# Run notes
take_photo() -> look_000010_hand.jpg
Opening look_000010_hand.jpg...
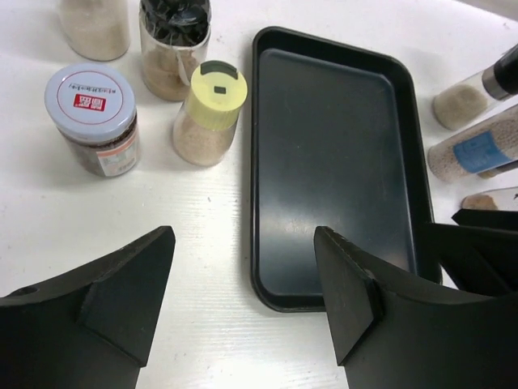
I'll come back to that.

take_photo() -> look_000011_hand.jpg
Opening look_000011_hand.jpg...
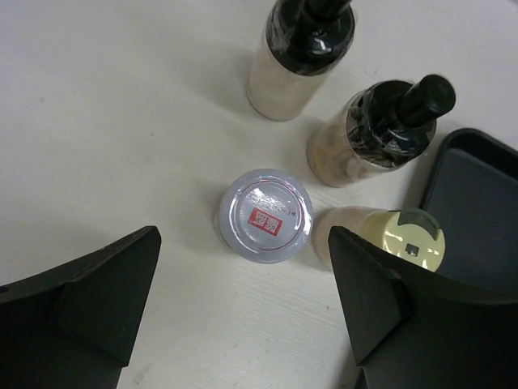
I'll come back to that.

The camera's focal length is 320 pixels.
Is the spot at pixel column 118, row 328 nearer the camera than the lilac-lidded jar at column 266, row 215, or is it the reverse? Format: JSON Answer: {"estimate": "spot at pixel column 118, row 328"}
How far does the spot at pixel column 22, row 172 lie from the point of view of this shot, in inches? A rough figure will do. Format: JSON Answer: {"estimate_in": 11}
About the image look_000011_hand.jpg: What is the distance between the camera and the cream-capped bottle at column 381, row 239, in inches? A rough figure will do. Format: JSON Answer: {"estimate_in": 8}
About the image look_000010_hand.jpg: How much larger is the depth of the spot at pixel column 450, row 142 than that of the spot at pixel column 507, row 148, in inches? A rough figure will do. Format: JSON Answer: {"estimate_in": 3}
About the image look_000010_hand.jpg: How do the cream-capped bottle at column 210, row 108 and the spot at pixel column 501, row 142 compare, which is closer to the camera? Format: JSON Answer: {"estimate": "cream-capped bottle at column 210, row 108"}
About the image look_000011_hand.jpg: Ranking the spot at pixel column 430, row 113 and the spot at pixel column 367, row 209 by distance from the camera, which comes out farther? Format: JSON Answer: {"estimate": "spot at pixel column 367, row 209"}
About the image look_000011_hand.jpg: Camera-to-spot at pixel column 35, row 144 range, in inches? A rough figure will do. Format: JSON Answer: {"estimate_in": 11}
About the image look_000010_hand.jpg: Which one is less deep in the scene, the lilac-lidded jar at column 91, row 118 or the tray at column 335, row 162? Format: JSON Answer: {"estimate": "lilac-lidded jar"}
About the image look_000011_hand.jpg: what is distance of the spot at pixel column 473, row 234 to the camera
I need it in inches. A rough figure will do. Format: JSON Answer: {"estimate_in": 13}
